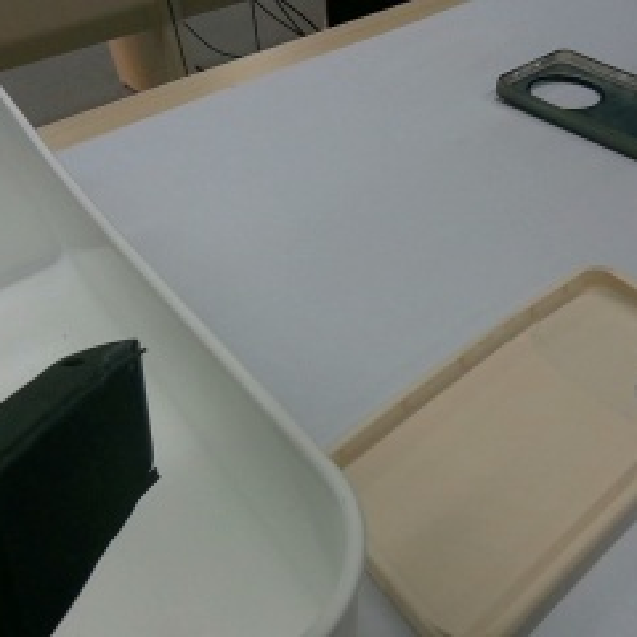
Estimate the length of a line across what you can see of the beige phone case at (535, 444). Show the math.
Real size: about 8.8 cm
Endpoints: (466, 352), (609, 543)
Apparent size = sqrt((609 - 466)^2 + (543 - 352)^2) = 239 px
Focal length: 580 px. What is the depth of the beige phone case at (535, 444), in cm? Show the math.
Distance from the camera = focal length * real size / apparent size = 580 * 8.8 / 239 = 21.4 cm
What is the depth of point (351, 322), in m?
0.263
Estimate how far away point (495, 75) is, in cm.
44.7
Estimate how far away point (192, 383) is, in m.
0.176
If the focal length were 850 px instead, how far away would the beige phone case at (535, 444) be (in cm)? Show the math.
Distance from the camera = focal length * real size / apparent size = 850 * 8.8 / 239 = 31.3 cm
